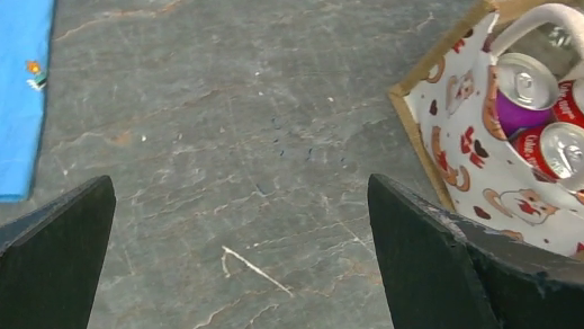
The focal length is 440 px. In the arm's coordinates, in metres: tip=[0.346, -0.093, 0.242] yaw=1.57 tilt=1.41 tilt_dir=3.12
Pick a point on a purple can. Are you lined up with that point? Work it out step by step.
Purple can: pixel (527, 95)
Going straight down, the gripper lands at: (204, 299)
Gap right in the image ≈ 0.238 m
Gap up in the image ≈ 0.132 m
Image right, in the arm's axes = (cos(yaw), sin(yaw)) = (cos(1.57), sin(1.57)) = (0.001, 1.000)
Image up, in the arm's axes = (-sin(yaw), cos(yaw)) = (-1.000, 0.001)
Move = gap right × image right + gap up × image up = 0.238 × (0.001, 1.000) + 0.132 × (-1.000, 0.001) = (-0.132, 0.238) m
Target = tip + move = (0.346, -0.093) + (-0.132, 0.238) = (0.214, 0.145) m
Distance to move = √((-0.132)² + 0.238²) = 0.272 m
Lined up (within 0.02 m)? 0.272 ≥ 0.02, so no
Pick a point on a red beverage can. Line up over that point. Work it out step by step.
Red beverage can: pixel (572, 108)
Going straight down, the gripper lands at: (204, 299)
Gap right in the image ≈ 0.277 m
Gap up in the image ≈ 0.125 m
Image right, in the arm's axes = (cos(yaw), sin(yaw)) = (cos(1.57), sin(1.57)) = (0.001, 1.000)
Image up, in the arm's axes = (-sin(yaw), cos(yaw)) = (-1.000, 0.001)
Move = gap right × image right + gap up × image up = 0.277 × (0.001, 1.000) + 0.125 × (-1.000, 0.001) = (-0.125, 0.277) m
Target = tip + move = (0.346, -0.093) + (-0.125, 0.277) = (0.221, 0.184) m
Distance to move = √((-0.125)² + 0.277²) = 0.304 m
Lined up before moving (within 0.02 m)? 0.304 ≥ 0.02, so no
